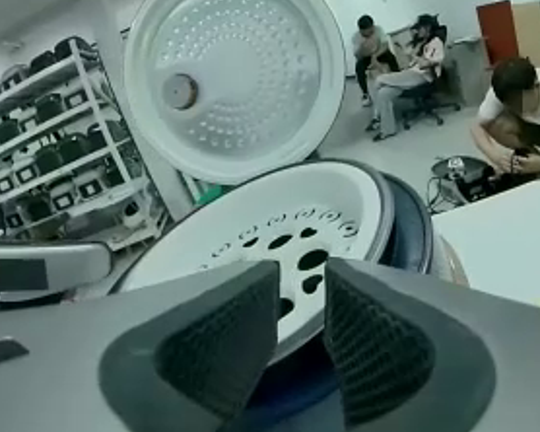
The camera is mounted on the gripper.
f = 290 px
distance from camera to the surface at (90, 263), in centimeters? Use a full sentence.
The surface at (90, 263) appears at a camera distance of 19.6 cm.

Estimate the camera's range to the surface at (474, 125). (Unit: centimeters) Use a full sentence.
The z-distance from the camera to the surface at (474, 125) is 133.8 cm.

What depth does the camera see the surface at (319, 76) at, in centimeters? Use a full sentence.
The z-distance from the camera to the surface at (319, 76) is 29.3 cm.

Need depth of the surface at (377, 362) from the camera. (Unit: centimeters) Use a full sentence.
The surface at (377, 362) has a depth from the camera of 8.8 cm.

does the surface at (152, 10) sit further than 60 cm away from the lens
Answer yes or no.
no

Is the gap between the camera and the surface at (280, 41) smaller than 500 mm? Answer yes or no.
yes

